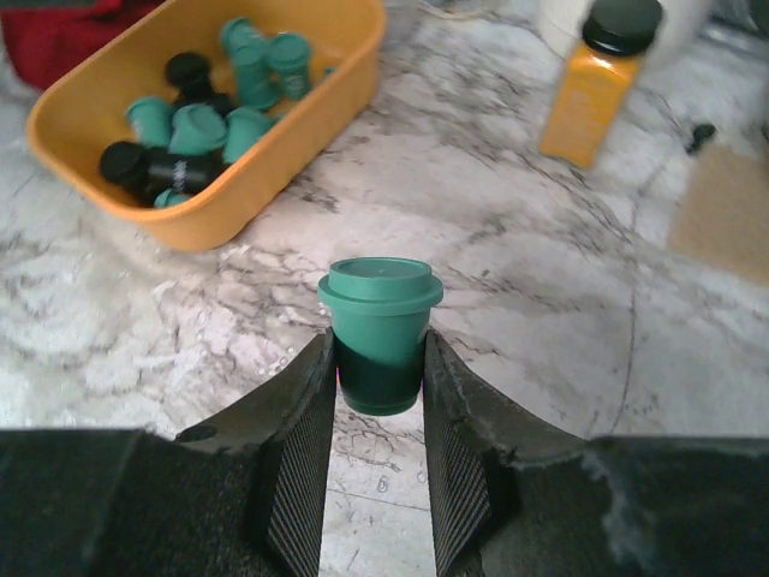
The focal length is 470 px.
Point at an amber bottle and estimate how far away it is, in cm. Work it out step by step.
Position in the image: (604, 63)
Endpoints: (568, 62), (629, 90)
Size in pixels = sqrt((629 - 568)^2 + (90 - 62)^2) = 67 px
Physical size ≈ 4.0 cm
Depth = focal length * physical size / size in pixels = 470 * 4.0 / 67 = 28.1 cm
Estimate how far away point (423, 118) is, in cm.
37.7
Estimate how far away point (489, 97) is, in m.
0.383
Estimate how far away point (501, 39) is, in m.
0.412
